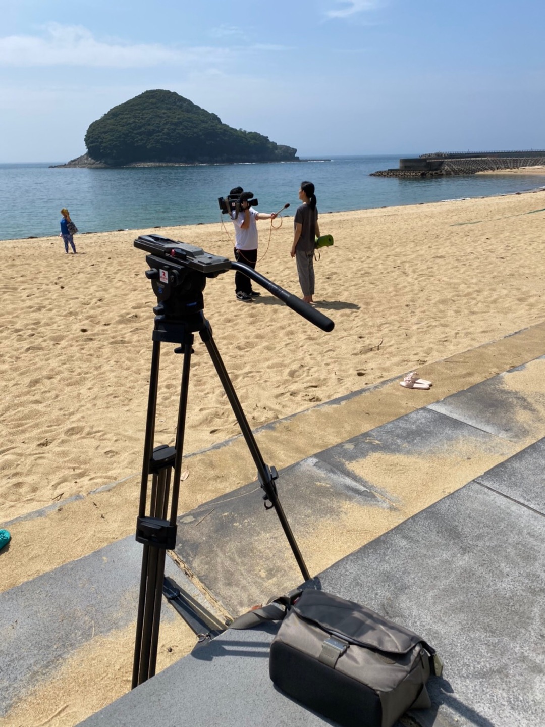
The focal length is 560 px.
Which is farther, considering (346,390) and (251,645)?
(346,390)

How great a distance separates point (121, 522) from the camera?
283cm

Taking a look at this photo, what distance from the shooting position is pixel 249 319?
6.90 metres

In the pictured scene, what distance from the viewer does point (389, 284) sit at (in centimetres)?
836

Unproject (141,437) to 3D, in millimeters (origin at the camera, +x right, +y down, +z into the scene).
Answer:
(-939, 530, 4000)

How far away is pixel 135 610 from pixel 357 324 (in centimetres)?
485

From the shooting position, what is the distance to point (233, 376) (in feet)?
16.7

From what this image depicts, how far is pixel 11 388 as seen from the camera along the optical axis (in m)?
4.88

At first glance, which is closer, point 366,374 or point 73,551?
point 73,551

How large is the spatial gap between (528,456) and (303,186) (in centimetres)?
496

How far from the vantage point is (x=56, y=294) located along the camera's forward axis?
8.22 metres

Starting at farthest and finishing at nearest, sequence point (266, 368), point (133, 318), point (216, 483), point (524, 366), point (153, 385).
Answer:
point (133, 318), point (266, 368), point (524, 366), point (216, 483), point (153, 385)

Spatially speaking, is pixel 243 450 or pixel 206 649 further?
pixel 243 450

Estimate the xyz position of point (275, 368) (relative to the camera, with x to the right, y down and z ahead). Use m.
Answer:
(0.03, 0.05, 5.29)

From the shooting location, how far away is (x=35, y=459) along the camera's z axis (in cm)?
371

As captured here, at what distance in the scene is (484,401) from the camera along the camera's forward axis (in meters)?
3.72

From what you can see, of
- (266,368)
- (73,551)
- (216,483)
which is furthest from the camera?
(266,368)

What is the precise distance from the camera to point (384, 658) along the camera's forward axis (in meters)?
1.37

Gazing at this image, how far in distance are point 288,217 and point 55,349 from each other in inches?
686

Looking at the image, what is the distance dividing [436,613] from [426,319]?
5.08m

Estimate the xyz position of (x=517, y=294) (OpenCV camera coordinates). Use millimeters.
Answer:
(3174, -892, 7230)

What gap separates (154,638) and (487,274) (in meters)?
7.95

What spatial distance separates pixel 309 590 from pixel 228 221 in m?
21.2
